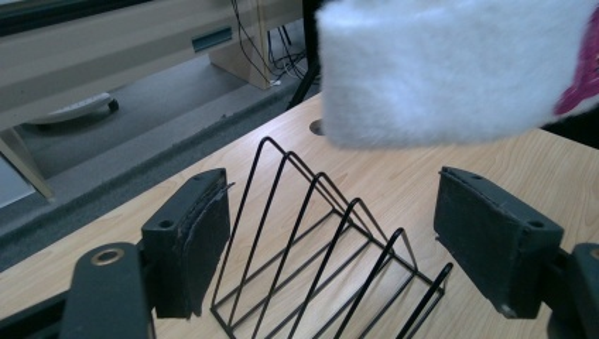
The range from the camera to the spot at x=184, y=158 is 54.9 in.
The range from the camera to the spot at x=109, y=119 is 63.4 in.
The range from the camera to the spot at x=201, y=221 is 3.1 in.
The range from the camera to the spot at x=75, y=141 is 58.4 in.
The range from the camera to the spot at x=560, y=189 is 16.8 in.
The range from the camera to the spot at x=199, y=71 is 77.0 in.
